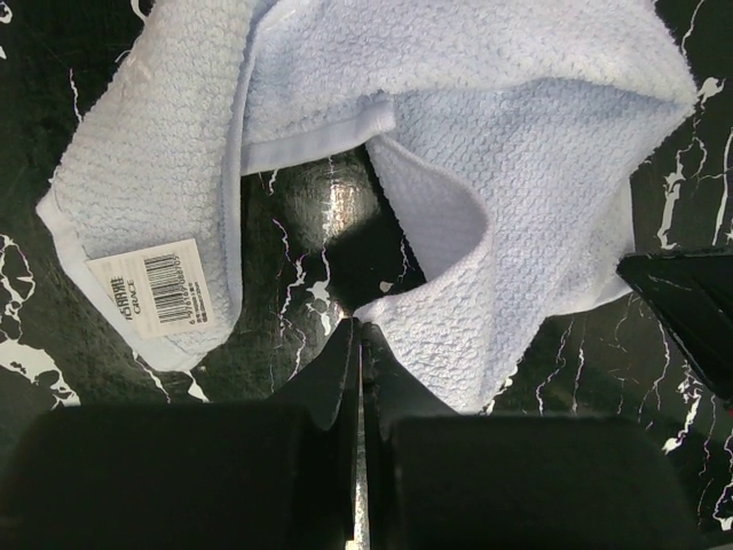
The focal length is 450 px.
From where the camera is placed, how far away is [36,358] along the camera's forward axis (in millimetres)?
185

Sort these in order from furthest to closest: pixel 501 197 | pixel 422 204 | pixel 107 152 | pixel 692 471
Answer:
pixel 692 471 > pixel 501 197 > pixel 422 204 > pixel 107 152

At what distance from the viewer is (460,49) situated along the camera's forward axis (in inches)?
6.02

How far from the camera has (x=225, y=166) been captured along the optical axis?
0.156 meters

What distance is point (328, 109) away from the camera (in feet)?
0.542

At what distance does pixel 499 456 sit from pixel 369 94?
152 millimetres

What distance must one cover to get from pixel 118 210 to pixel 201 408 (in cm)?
14.3

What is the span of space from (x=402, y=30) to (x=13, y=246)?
0.169 metres

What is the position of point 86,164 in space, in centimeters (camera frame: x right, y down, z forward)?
(-9.4, -3.9, 14.8)

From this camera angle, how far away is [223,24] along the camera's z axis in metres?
0.137

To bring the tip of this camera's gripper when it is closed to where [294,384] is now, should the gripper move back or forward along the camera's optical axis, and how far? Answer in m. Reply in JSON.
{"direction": "back", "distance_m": 0.059}

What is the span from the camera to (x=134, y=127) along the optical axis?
0.143m

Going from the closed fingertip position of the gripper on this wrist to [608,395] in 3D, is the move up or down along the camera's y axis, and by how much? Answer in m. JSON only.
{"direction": "down", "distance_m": 0.049}

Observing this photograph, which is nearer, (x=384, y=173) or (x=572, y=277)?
(x=384, y=173)

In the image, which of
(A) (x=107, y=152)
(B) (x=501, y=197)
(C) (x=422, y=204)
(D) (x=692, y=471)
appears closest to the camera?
(A) (x=107, y=152)

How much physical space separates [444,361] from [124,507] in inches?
5.17

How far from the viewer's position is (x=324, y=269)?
0.203 m

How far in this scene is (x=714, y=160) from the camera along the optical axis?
23.4cm

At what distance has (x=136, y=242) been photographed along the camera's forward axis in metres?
0.157

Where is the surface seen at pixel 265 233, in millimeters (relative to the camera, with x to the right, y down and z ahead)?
(-45, -20, 193)

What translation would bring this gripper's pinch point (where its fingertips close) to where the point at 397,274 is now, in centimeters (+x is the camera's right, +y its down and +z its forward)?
(1.6, -2.2, 6.2)

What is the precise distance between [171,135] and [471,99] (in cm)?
12.1

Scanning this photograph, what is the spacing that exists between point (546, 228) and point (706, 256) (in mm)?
65

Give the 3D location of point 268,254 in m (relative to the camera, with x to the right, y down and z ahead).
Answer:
(-0.044, -0.011, 0.196)

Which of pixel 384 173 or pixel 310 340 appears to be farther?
pixel 310 340

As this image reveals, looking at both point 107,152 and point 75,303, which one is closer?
point 107,152

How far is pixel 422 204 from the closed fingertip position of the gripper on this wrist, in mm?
59
